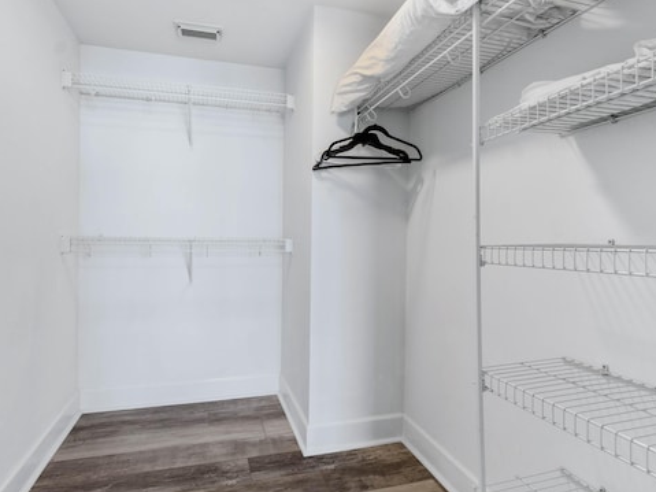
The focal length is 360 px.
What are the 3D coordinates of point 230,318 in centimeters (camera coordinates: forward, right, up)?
(257, -71, -52)

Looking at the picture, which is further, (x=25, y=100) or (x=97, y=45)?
(x=97, y=45)

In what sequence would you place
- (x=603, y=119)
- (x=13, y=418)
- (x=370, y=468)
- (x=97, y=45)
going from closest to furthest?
(x=603, y=119) → (x=13, y=418) → (x=370, y=468) → (x=97, y=45)

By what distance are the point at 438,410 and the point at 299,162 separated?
5.11 ft

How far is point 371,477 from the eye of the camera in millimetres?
1801

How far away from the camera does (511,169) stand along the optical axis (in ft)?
4.76

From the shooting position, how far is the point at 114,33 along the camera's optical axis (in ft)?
7.02

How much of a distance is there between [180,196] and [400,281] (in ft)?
5.16

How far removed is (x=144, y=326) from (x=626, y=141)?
260 cm

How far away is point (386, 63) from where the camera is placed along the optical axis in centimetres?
149

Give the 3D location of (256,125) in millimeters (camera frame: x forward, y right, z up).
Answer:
(2579, -520, 867)

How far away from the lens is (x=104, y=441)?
1980 millimetres

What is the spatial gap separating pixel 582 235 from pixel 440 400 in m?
1.06

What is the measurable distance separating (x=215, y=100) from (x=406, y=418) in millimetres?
2313

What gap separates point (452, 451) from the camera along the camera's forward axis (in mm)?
1760

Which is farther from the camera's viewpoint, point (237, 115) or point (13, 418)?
point (237, 115)

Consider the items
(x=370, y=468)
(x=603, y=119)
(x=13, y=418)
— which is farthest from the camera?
(x=370, y=468)

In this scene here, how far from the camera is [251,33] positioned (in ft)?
7.13

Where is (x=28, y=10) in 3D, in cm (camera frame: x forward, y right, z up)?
(157, -138, 108)

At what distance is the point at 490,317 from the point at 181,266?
6.33 feet

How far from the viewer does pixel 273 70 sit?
2631 millimetres

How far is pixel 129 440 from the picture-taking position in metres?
2.01

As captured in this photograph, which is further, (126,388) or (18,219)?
(126,388)
